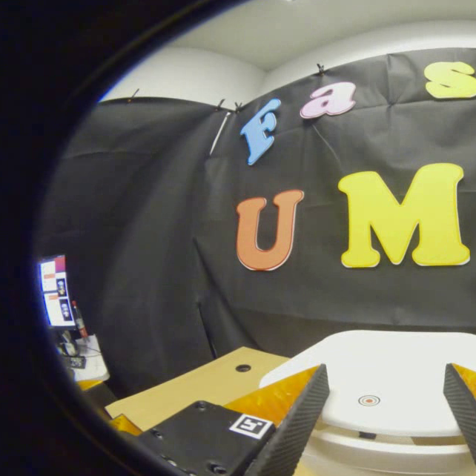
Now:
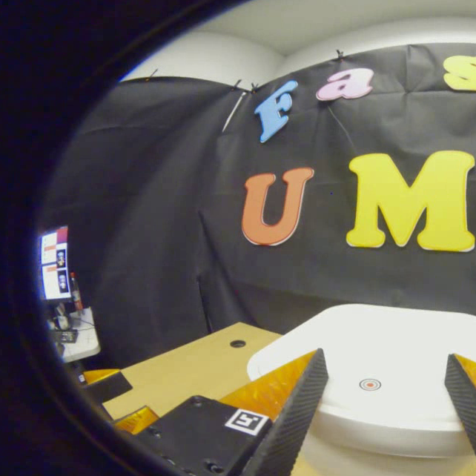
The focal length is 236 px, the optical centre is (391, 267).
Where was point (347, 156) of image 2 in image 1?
[335, 176]
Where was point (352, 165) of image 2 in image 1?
[341, 185]
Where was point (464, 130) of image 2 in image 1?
[450, 140]
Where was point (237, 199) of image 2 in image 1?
[230, 224]
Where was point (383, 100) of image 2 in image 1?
[367, 114]
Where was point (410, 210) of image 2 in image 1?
[403, 228]
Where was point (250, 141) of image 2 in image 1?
[239, 163]
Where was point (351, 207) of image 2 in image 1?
[343, 227]
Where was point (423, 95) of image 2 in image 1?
[407, 106]
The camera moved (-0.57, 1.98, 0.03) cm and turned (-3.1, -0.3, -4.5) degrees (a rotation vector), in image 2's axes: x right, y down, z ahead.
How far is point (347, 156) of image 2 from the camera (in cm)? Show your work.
In image 1: (335, 176)
Lens distortion: too large to triangulate
Depth by eye ≈ 61.2 cm
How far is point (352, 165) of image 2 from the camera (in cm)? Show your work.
In image 1: (341, 185)
Lens distortion: too large to triangulate
Depth by eye ≈ 60.7 cm
